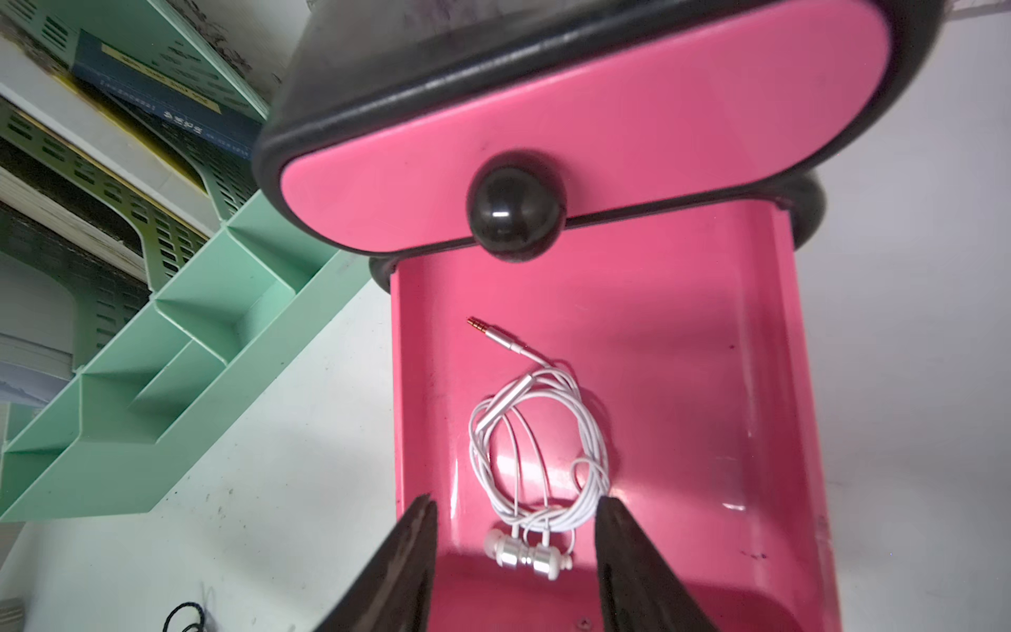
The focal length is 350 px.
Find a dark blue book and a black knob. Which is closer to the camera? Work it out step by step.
Dark blue book: pixel (131, 82), depth ≈ 30.6 cm
Black knob: pixel (514, 200), depth ≈ 10.2 cm
Comparison: 10.2 < 30.6
Closer: black knob
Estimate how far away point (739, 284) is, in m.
0.150
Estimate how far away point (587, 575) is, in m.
0.166
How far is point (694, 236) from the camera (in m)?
0.157
